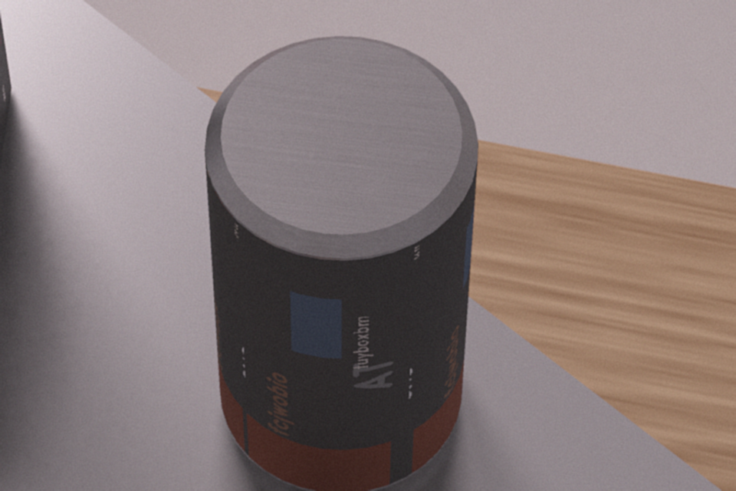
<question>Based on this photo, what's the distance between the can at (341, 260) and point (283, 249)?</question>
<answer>1.4 centimeters</answer>
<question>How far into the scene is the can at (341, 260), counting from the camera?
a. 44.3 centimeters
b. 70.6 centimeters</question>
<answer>b</answer>
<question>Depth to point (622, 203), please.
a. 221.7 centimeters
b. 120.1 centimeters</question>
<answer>b</answer>
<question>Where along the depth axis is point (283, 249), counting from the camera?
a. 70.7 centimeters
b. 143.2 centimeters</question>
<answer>a</answer>
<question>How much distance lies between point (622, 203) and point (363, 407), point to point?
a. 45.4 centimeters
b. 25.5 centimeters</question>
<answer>a</answer>
